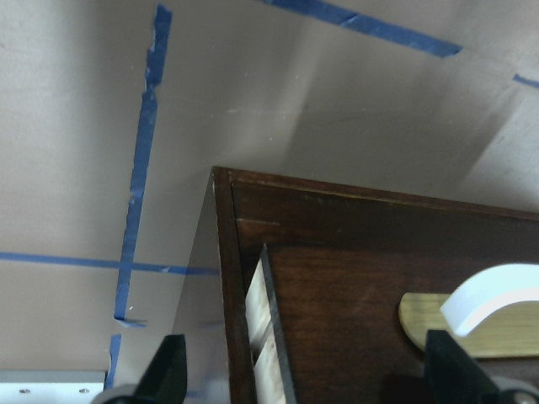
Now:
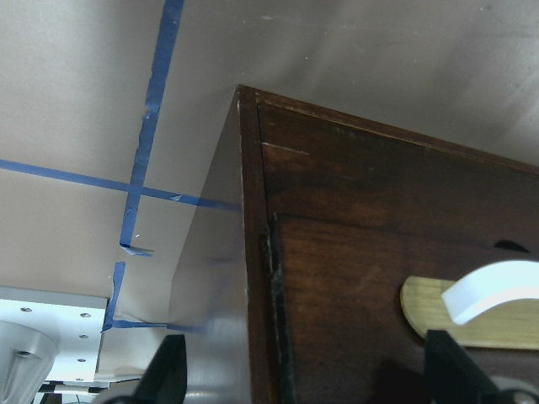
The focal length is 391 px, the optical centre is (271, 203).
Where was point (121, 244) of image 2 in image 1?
[116, 318]
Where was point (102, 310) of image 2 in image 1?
[100, 384]
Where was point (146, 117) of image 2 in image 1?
[132, 201]
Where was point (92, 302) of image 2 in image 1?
[90, 377]
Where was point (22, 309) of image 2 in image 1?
[21, 391]
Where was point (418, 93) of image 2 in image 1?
[375, 157]
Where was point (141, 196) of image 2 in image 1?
[132, 271]
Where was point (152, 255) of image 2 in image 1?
[146, 325]
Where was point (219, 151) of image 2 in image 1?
[200, 226]
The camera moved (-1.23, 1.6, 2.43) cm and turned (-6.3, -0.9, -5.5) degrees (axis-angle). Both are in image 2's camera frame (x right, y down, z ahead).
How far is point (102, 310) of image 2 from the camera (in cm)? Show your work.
Same point in image 1: (100, 384)
Lens distortion: small
Without the rotation = (100, 384) rotated by (6.3, 0.9, 5.5) degrees = (100, 317)
Parallax in y = 317 - 310 = 7 px, too small to triangulate
Estimated depth ≈ 44.1 cm
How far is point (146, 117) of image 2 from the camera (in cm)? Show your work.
Same point in image 1: (132, 201)
Lens distortion: small
Without the rotation = (132, 201) rotated by (6.3, 0.9, 5.5) degrees = (141, 145)
Parallax in y = 145 - 117 = 28 px
Pixels from centre = 145 - 203 = -58 px
Depth = (focal length × move down - pixels from centre × move ahead) / parallax = (391 × 1.6 - (-58) × 2.43) / 28 = (625.6 - (-140.94)) / 28 = 766.54 / 28 = 27.4 cm
